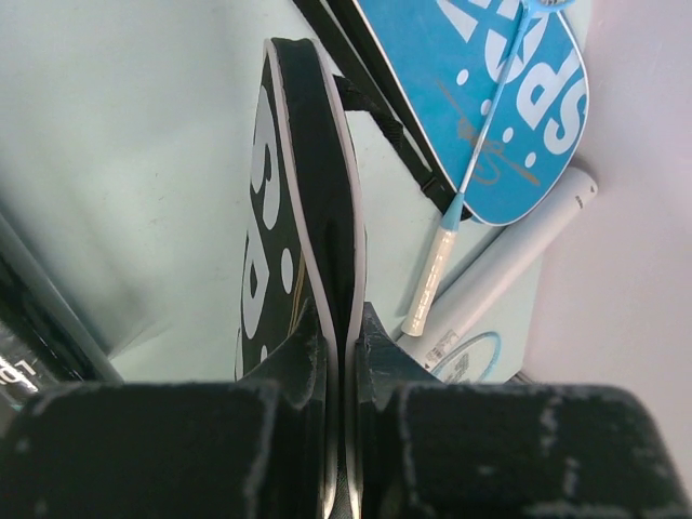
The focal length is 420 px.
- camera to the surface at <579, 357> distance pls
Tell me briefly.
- That's 87.2 centimeters.
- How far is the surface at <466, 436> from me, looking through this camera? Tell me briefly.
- 3.3 centimeters.
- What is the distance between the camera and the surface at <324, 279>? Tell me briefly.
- 11.7 centimeters.
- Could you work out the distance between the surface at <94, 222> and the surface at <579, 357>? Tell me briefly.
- Looks like 89.9 centimeters.
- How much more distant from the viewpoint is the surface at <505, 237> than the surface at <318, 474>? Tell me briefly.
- About 57.7 centimeters.
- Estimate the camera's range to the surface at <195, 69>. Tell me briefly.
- It's about 30.2 centimeters away.
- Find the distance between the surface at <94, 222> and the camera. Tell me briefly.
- Approximately 31.3 centimeters.
